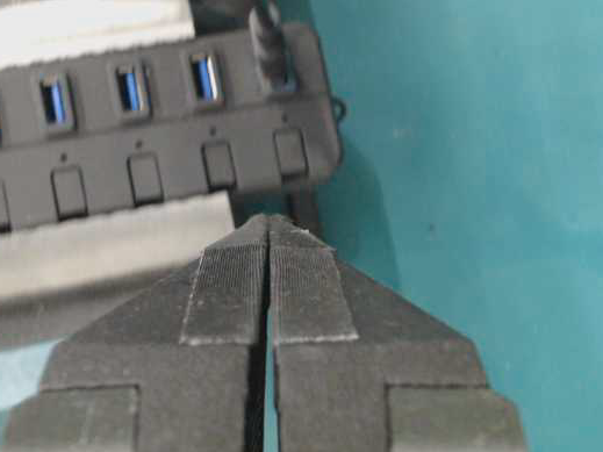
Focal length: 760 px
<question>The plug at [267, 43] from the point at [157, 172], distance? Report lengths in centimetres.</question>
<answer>4.9</answer>
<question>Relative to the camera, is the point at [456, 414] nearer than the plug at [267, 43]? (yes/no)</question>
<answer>yes</answer>
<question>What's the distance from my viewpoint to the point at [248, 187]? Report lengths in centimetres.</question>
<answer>21.2</answer>
